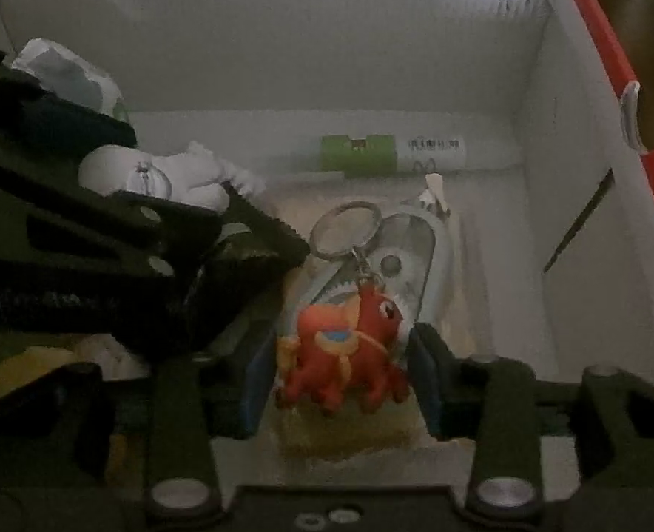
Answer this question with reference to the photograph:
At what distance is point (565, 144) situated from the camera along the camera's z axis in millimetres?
212

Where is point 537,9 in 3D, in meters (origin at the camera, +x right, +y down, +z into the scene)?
(0.098, -0.117, 0.222)

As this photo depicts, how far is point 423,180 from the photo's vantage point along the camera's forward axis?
26.3cm

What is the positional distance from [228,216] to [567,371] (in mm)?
150

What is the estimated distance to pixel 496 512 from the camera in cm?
5.5

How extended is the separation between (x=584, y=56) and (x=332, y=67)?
12.5cm

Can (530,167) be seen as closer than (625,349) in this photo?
No

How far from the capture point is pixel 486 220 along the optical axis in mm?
254

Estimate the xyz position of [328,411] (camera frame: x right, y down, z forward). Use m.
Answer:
(0.000, 0.039, 0.146)

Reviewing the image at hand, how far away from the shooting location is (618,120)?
162mm

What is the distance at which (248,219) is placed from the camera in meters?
0.21

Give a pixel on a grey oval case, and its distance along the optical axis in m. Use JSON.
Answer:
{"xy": [417, 263], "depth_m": 0.195}

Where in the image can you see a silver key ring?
(368, 258)

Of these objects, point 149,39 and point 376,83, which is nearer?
point 149,39

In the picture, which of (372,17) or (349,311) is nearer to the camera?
(349,311)

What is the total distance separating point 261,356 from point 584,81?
160 mm

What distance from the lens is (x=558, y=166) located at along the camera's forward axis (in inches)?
8.61

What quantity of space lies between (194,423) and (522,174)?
0.23 m

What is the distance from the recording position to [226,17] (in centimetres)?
23.4
